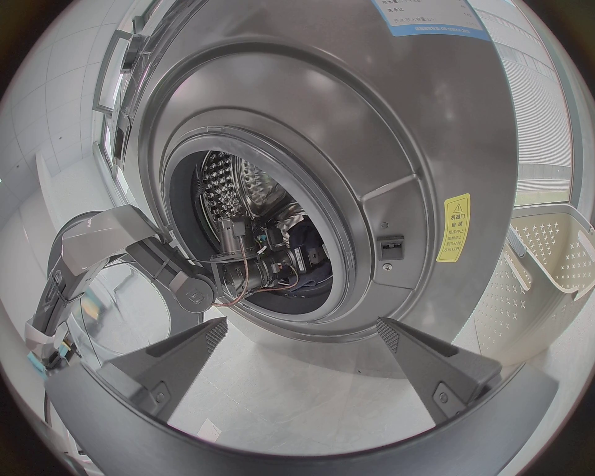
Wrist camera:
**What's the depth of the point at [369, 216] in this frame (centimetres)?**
Its depth is about 12 cm.

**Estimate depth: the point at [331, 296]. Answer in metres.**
Around 0.19 m.

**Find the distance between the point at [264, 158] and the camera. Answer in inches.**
Its depth is about 5 in.

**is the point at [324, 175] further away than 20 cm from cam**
no

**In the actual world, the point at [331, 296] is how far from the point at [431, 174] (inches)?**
Approximately 6 in.

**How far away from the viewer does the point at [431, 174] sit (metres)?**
About 0.08 m from the camera.

